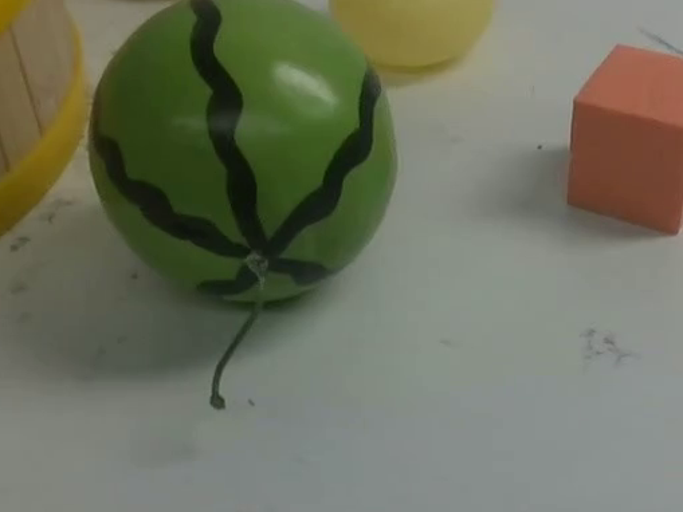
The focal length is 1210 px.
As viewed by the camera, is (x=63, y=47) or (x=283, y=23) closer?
(x=283, y=23)

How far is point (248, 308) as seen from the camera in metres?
0.325

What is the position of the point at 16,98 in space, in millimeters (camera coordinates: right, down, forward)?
(-89, -43, 350)

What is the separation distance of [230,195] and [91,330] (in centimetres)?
6.3

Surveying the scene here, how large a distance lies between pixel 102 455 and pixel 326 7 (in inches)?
8.62

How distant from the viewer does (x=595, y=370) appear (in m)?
0.302

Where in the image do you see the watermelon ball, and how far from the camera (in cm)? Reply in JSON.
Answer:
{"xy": [240, 146], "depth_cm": 28.2}

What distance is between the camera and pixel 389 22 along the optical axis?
39.9 centimetres

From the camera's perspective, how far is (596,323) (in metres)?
0.315

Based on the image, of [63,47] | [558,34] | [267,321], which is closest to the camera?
[267,321]

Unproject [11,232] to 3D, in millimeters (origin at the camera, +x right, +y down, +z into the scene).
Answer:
(-94, -6, 361)

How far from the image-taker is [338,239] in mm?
301

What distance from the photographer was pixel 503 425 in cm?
29.0

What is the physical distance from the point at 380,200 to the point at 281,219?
0.108 ft

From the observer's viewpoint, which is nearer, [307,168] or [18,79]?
[307,168]

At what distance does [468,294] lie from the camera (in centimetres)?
32.8

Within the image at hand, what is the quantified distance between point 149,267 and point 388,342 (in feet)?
0.207

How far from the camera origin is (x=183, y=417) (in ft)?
0.962
